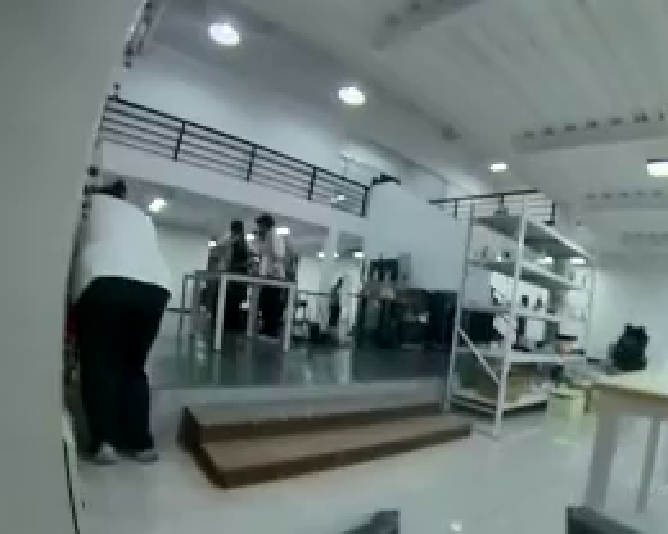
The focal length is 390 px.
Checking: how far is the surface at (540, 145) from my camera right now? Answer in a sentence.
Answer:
From the viewpoint of this photo, the surface at (540, 145) is 3.33 m away.
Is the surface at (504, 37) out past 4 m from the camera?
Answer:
no
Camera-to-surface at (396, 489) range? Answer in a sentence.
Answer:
The depth of the surface at (396, 489) is 1.62 m.
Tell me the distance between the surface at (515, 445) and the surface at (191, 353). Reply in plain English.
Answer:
Straight-line distance, the surface at (515, 445) to the surface at (191, 353): 2.62 m.
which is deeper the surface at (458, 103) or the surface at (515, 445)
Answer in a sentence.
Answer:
Ranking the surface at (458, 103) and the surface at (515, 445) by depth, the farther comes out as the surface at (458, 103).
